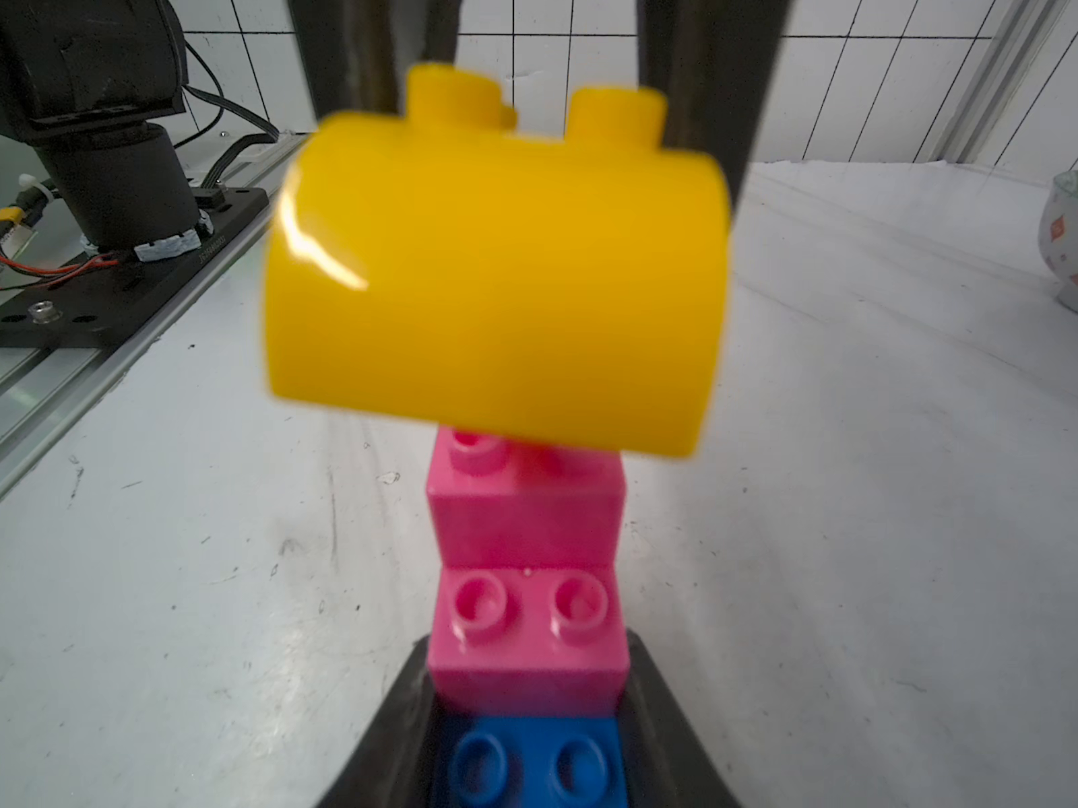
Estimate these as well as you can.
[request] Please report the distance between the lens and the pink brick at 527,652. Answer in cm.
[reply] about 6.6 cm
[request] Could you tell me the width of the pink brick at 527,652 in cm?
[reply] about 2.9 cm
